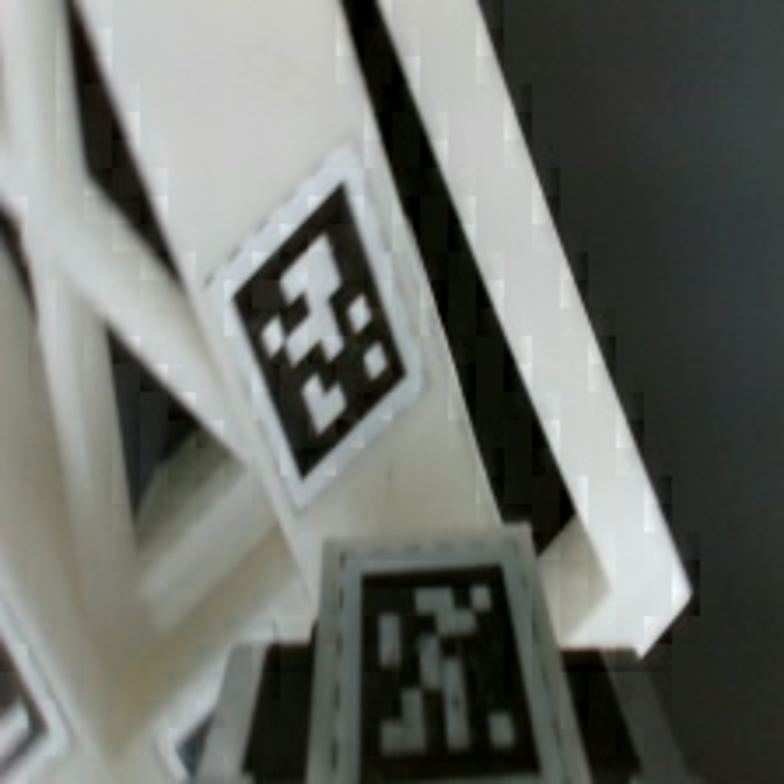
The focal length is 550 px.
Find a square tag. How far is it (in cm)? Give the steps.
Location: (316, 327)
Endpoints: (238, 356), (400, 302)
Size in pixels = sqrt((400 - 238)^2 + (356 - 302)^2) = 171 px
Physical size: about 2.8 cm
Depth = focal length * physical size / size in pixels = 550 * 2.8 / 171 = 9.0 cm
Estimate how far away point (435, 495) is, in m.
0.099
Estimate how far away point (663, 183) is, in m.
0.184
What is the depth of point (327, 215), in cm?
9.0
